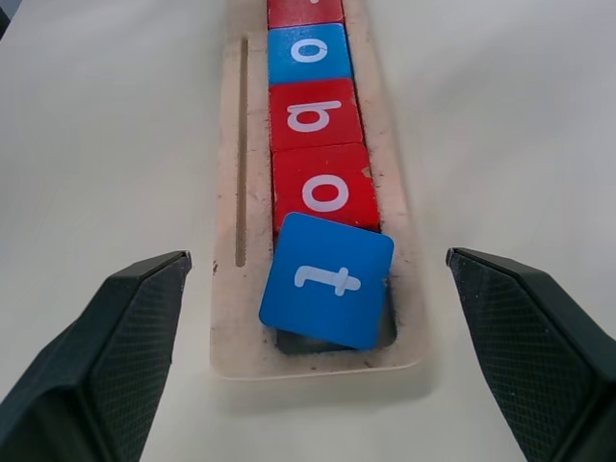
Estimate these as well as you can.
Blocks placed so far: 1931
1. depth of the wooden tray at (232, 319)
11.2 cm
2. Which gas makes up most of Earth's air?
nitrogen
3. Work out how far point (287, 259) is from the camera's viewpoint.
10.3 cm
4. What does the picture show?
A gripper's two dark fingers are on either side of a wooden tray holding a row of red and blue letter blocks, with the nearest blue one sitting tilted on a pale surface.
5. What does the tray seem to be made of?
light-coloured wood
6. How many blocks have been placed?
So far, 1931 blocks have been placed.
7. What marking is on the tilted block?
a white letter f
